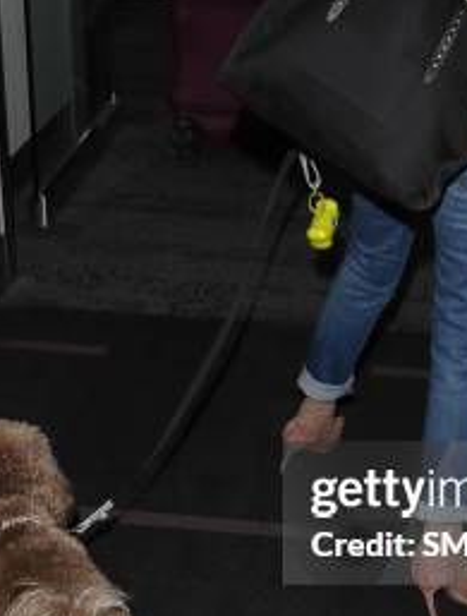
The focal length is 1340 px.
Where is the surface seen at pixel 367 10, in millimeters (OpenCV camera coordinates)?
(181, -402, 1798)

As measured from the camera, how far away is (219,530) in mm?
2509

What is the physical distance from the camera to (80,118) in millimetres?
4495

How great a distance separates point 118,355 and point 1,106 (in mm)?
706

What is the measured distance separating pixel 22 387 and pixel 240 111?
1617mm

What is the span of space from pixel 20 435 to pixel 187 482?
2.67ft

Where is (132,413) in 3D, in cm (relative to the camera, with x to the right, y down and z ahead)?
(-22, 23, 292)

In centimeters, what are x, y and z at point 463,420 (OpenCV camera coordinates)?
(37, 18, 217)

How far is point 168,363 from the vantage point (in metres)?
3.13

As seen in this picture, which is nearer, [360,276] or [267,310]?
[360,276]

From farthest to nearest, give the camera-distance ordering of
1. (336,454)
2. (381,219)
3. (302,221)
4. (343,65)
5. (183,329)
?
1. (302,221)
2. (183,329)
3. (336,454)
4. (381,219)
5. (343,65)

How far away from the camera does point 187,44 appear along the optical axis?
14.2ft

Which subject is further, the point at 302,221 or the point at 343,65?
the point at 302,221

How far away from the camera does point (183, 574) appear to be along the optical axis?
94.2 inches

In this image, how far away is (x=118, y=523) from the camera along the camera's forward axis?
255 centimetres

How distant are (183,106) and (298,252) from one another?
0.90 meters

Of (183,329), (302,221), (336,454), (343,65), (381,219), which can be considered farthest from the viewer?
(302,221)

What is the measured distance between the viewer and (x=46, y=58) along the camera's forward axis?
4142 millimetres

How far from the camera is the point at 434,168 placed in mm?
1804

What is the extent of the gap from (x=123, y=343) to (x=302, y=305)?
49cm

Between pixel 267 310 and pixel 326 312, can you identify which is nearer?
pixel 326 312

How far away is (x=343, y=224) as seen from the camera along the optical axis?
340 cm

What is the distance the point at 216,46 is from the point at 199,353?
4.86 feet
